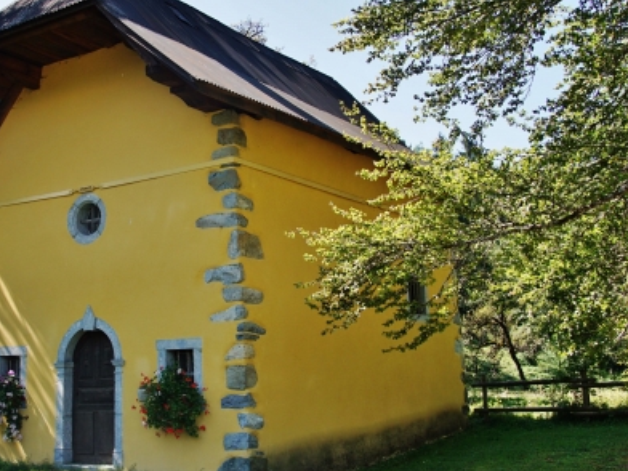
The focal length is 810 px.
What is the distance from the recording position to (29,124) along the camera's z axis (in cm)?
1086

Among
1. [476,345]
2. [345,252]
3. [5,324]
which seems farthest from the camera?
[476,345]

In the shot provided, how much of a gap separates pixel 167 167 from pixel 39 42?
252 centimetres

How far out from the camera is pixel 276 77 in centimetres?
1246

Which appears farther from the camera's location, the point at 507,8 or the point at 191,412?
the point at 191,412

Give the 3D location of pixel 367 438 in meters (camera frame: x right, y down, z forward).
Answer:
(0.68, 2.63, 10.75)

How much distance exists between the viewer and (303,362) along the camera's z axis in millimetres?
9557

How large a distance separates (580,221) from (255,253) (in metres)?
3.73

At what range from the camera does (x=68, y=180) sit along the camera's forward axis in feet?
33.7

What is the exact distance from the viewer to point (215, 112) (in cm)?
911

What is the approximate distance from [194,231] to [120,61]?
2.61m

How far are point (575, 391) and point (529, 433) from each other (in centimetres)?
241

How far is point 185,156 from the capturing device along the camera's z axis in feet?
30.5

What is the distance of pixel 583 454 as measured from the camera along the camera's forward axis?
10361 mm

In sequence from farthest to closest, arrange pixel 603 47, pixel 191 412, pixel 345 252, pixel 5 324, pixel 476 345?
pixel 476 345 → pixel 5 324 → pixel 191 412 → pixel 345 252 → pixel 603 47

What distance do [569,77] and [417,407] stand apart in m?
7.22

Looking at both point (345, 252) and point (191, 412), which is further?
point (191, 412)

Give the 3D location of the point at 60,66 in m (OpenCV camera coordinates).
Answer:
(-3.46, -2.30, 10.65)

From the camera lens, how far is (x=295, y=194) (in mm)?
10065

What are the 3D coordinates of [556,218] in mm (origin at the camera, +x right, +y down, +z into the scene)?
(1814, -132, 6347)

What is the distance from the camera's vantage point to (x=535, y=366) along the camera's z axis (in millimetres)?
18509

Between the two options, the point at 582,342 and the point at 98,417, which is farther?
the point at 98,417

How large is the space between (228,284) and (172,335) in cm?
94
